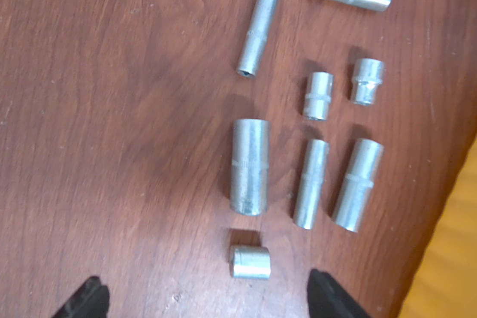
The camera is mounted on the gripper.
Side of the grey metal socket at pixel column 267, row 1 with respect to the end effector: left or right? Right for the grey metal socket at pixel column 267, row 1.
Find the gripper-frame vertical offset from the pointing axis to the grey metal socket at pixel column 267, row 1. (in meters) The gripper should go 0.069 m up.
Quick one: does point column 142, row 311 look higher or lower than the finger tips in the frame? In the frame, point column 142, row 311 appears lower than the finger tips.
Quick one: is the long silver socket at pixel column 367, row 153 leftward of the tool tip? No.
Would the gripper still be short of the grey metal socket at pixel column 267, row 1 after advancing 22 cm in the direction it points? No.
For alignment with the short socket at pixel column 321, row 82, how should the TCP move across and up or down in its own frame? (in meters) It's 0.061 m right and 0.032 m up.
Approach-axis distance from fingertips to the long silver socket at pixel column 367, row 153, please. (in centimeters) Still 7.1 cm.
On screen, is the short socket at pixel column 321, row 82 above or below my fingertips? In the camera image, the short socket at pixel column 321, row 82 is above the fingertips.
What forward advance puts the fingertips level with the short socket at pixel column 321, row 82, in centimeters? Roughly 8.8 cm.
